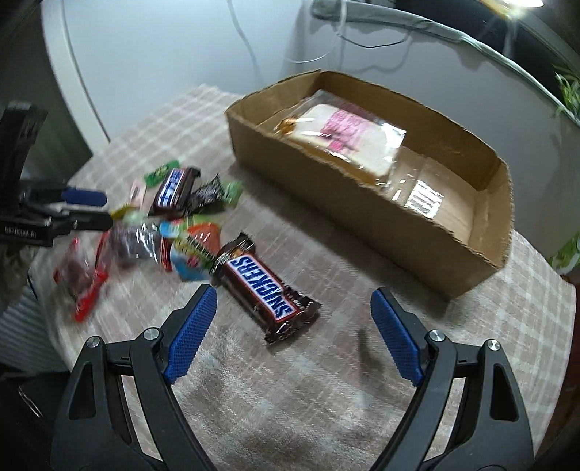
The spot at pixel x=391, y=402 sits 11 centimetres from the camera.
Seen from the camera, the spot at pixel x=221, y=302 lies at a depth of 15 centimetres.
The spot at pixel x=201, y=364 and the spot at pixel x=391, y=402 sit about 13 centimetres from each other.
